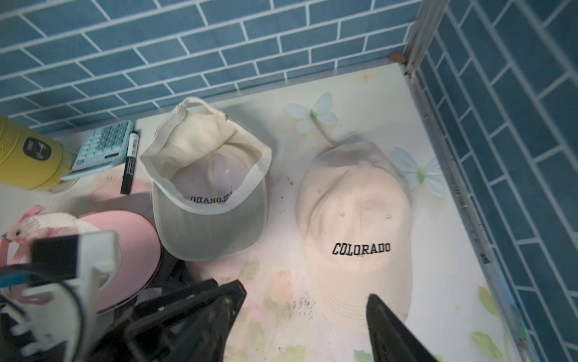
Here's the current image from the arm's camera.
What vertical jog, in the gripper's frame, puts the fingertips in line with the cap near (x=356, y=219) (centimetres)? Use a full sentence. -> For the arm to point straight at the cap near (x=356, y=219), its up/down shift in the gripper's own frame is 8.5 centimetres down.
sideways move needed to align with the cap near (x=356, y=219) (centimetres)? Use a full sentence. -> With respect to the gripper tips, the lateral displacement of the cap near (x=356, y=219) is 9.2 centimetres to the right.
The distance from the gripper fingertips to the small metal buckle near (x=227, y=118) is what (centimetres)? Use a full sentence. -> Measured at the fingertips, my distance to the small metal buckle near (x=227, y=118) is 35.0 centimetres.
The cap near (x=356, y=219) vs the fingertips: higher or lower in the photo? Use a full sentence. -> In the photo, the cap near (x=356, y=219) appears higher than the fingertips.
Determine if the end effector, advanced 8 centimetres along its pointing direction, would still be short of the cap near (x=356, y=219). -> Yep
